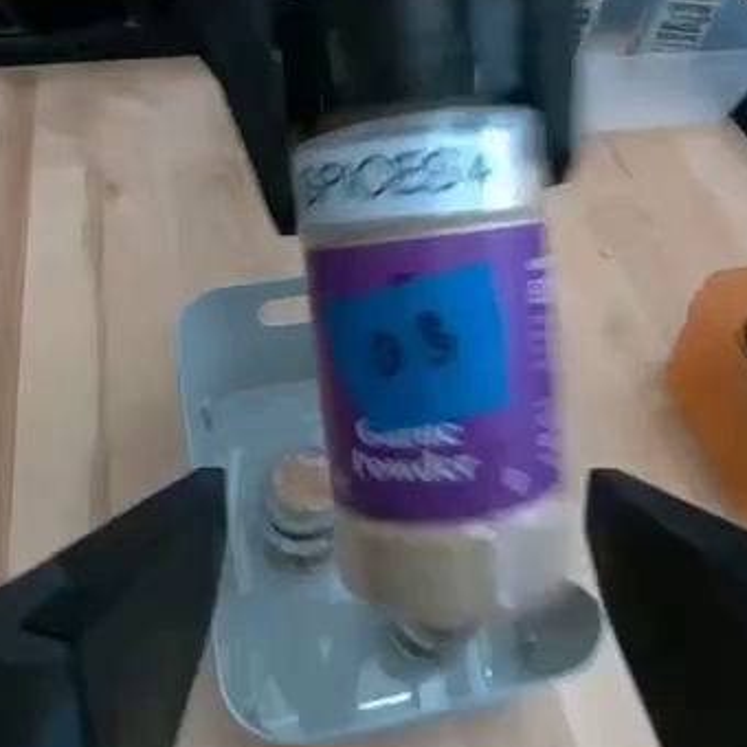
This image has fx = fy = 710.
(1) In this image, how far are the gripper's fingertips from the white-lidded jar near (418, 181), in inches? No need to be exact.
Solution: 2 in.
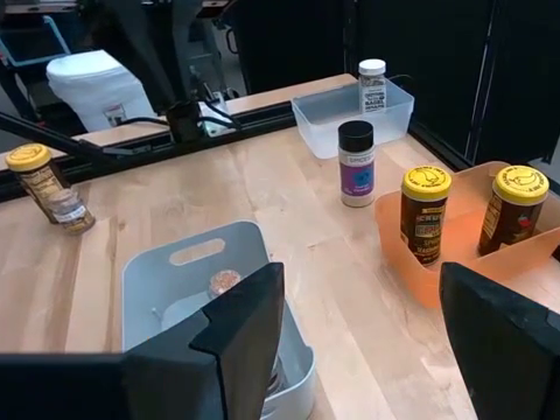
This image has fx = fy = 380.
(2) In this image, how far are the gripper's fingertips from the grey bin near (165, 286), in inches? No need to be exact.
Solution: 14 in.
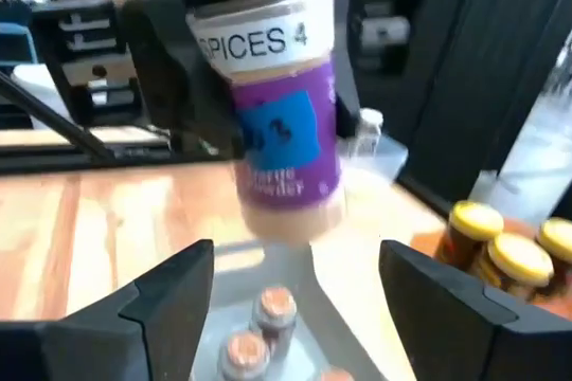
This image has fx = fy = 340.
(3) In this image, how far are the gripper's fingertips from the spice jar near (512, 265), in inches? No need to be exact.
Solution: 11 in.
